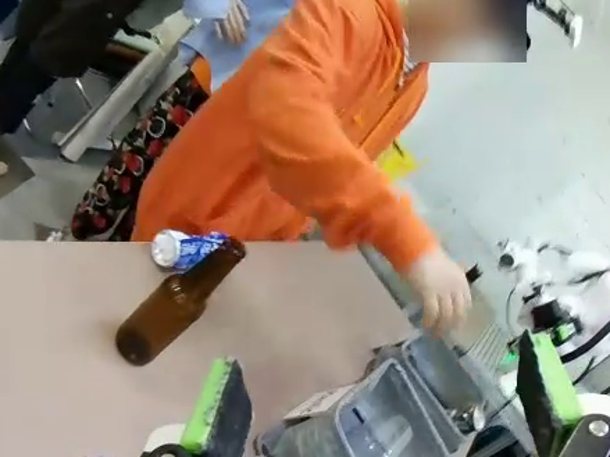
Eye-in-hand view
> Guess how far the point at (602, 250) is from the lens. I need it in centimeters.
About 308.1 cm.
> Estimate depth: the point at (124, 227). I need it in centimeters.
About 148.6 cm.
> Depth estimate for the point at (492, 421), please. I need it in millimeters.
About 1957 mm.
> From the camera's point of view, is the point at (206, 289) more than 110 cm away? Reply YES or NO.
NO.
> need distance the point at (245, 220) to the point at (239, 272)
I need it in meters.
About 0.135 m.
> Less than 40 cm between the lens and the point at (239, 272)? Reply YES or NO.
NO.
